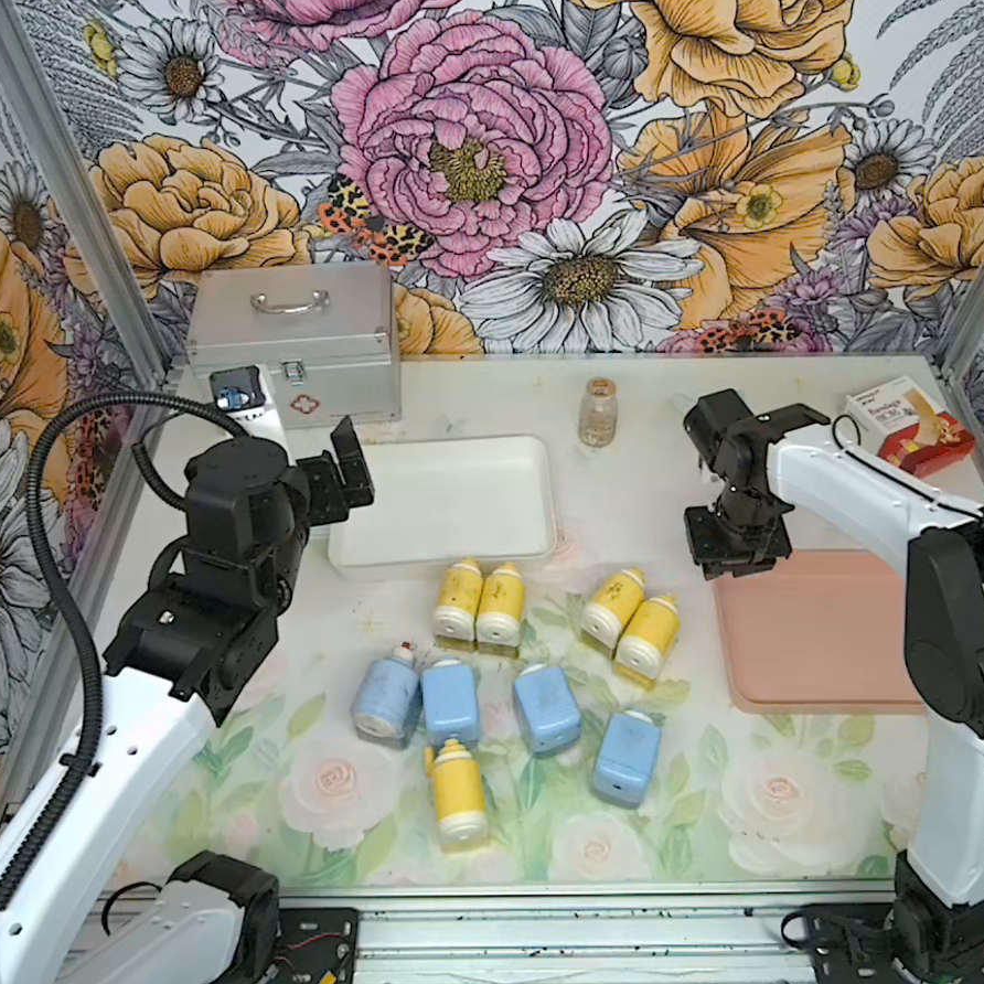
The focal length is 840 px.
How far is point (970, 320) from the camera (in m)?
1.200
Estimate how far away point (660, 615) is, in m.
0.892
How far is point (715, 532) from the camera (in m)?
0.866
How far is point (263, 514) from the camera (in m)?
0.544
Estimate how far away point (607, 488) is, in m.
1.119
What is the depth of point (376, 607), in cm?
98.3
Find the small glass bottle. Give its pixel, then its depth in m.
(598, 413), 1.116 m
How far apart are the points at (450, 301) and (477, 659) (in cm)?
51.9
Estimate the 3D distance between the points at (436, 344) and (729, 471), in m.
0.625
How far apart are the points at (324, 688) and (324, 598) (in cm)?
11.0
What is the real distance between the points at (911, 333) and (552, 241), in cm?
56.8
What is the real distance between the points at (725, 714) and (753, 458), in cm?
33.0
